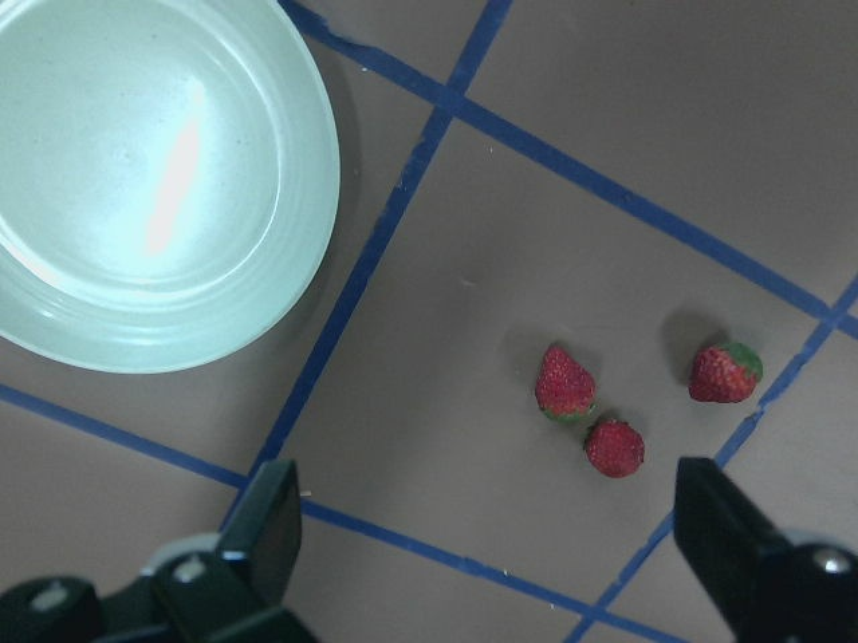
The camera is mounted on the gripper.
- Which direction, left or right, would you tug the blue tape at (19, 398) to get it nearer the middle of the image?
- Right.
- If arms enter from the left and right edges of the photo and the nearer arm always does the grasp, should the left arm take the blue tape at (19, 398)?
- Yes.
